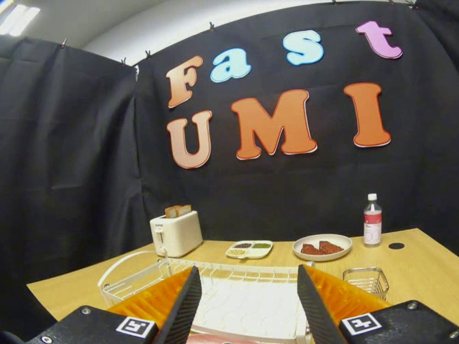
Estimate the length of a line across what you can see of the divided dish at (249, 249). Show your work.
Actual span ≈ 15.6 cm
Edges: (227, 249), (272, 249)
Span in pixels = 272 - 227 = 45 px
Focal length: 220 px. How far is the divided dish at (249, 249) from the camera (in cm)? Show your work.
Depth = focal length · actual span / span in pixels = 220 · 15.6 / 45 = 76.3 cm
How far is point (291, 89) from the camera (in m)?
0.921
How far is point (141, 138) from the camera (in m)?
1.213
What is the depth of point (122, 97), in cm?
118.2
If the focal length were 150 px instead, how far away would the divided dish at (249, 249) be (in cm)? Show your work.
Depth = focal length · actual span / span in pixels = 150 · 15.6 / 45 = 52.0 cm
